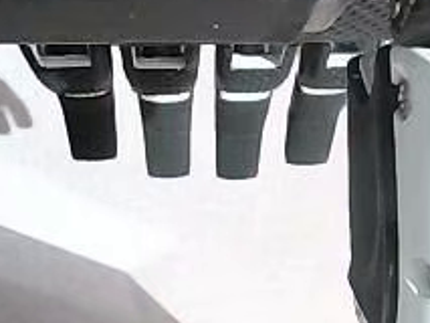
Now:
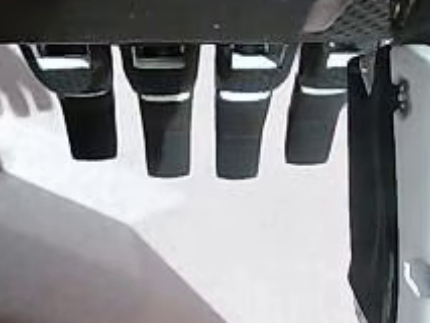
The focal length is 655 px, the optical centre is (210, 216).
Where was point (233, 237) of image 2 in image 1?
[225, 276]
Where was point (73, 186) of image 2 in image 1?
[68, 237]
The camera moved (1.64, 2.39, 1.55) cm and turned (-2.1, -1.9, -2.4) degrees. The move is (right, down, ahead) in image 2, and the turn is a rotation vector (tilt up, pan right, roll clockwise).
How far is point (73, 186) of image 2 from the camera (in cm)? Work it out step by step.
Same point in image 1: (68, 237)
Lens distortion: small
Without the rotation = (68, 237) rotated by (2.1, 1.9, 2.4) degrees = (90, 207)
Shift in y = 207 - 186 = 21 px
Pixels from centre = 207 - 216 = -9 px
Depth = (focal length · move down - pixels from centre · move ahead) / shift = (655 · 2.39 - (-9) · 1.55) / 21 = (1565.45 - (-13.95)) / 21 = 1579.4 / 21 = 75.2 cm
